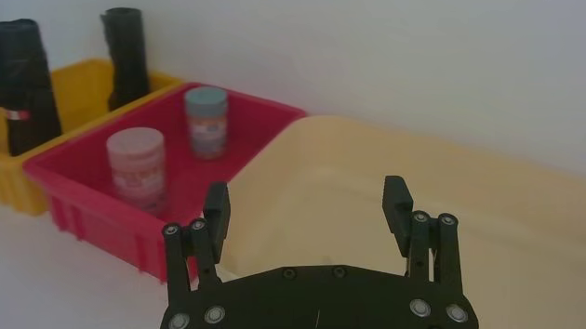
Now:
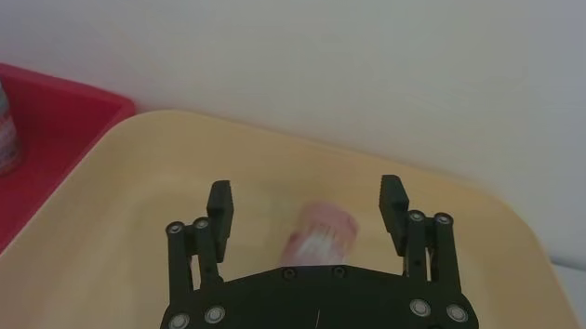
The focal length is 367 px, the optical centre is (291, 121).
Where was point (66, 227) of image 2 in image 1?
[266, 176]
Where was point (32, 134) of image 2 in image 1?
[231, 137]
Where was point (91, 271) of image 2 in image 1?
[275, 218]
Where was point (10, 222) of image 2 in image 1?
hidden
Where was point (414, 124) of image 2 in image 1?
[536, 124]
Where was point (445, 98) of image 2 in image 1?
[563, 97]
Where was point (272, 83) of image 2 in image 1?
[409, 93]
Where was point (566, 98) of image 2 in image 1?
out of view
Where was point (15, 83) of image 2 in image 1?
[229, 98]
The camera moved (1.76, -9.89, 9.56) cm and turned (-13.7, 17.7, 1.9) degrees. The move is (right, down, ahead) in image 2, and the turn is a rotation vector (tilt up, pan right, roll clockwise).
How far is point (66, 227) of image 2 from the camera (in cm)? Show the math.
Match in image 1: (266, 176)
Lens distortion: small
Corrected for the turn = (266, 176) rotated by (13.7, -17.7, -1.9) degrees = (146, 91)
Disparity in y = 91 - 227 = -136 px
Pixels from centre = 91 - 121 = -30 px
Depth = (focal length * move down - pixels from centre * move ahead) / disparity = (367 * (-9.89) - (-30) * 9.56) / (-136) = (-3629.63 - (-286.8)) / (-136) = -3342.83 / (-136) = 24.6 cm
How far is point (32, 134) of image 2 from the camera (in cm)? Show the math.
Match in image 1: (231, 137)
Lens distortion: small
Corrected for the turn = (231, 137) rotated by (13.7, -17.7, -1.9) degrees = (100, 49)
Disparity in y = 49 - 134 = -85 px
Pixels from centre = 49 - 121 = -72 px
Depth = (focal length * move down - pixels from centre * move ahead) / disparity = (367 * (-9.89) - (-72) * 9.56) / (-85) = (-3629.63 - (-688.32)) / (-85) = -2941.31 / (-85) = 34.6 cm
